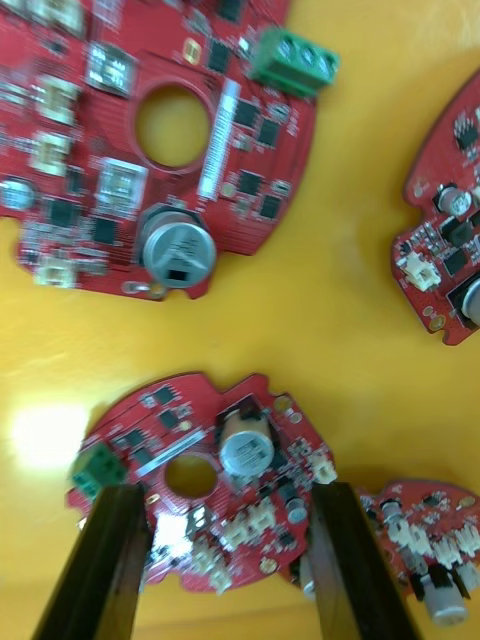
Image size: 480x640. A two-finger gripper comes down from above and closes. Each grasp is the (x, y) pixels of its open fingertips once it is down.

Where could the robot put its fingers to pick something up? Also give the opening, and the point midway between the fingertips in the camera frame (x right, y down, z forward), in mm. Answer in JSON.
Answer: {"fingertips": [[106, 276], [242, 210]], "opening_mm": 39, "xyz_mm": [-14, -17, 102]}

